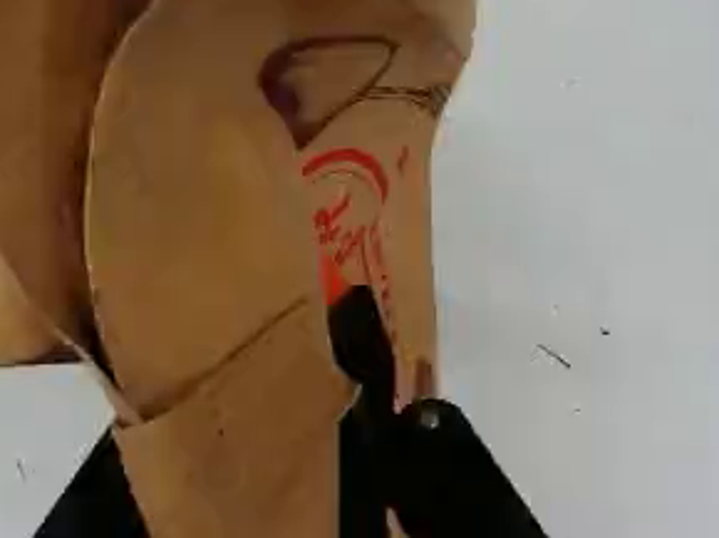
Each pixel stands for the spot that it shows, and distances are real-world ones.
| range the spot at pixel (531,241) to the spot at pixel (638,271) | 8.5 cm |
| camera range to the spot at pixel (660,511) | 50.9 cm |
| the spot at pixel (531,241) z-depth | 47.5 cm |
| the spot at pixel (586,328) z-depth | 48.7 cm |
